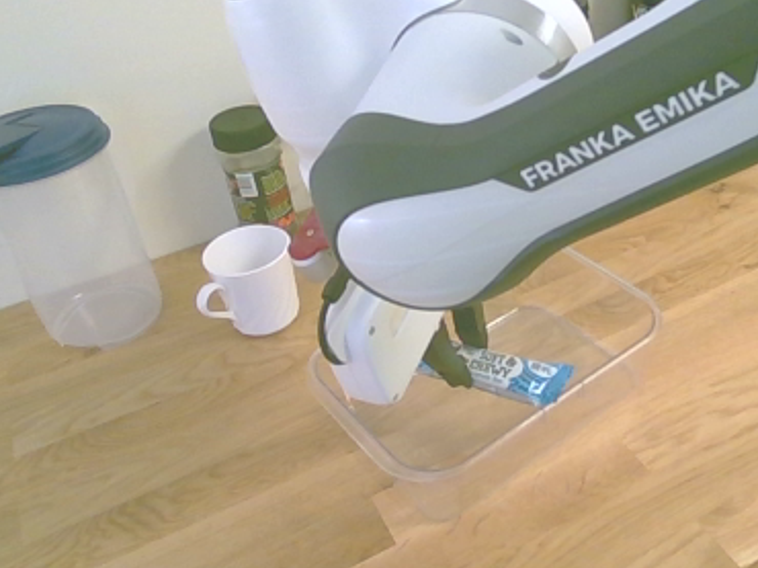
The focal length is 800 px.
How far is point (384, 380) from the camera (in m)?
0.48
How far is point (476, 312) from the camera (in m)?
0.61
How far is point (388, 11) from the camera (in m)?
0.37
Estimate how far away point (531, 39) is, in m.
0.36
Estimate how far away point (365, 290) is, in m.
0.47
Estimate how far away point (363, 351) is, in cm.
46.4
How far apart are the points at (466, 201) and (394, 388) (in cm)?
22.4
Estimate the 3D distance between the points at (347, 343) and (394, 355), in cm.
3.8
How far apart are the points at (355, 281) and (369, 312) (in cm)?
2.1
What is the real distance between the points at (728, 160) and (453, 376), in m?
0.37
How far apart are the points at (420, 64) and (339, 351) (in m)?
0.19
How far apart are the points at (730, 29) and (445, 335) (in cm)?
36.1
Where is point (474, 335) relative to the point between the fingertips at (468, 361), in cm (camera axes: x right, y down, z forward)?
0.5, -2.2, -1.1
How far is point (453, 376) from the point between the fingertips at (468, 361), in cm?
2.6
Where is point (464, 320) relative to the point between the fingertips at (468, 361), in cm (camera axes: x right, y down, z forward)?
-0.3, -3.4, -2.2
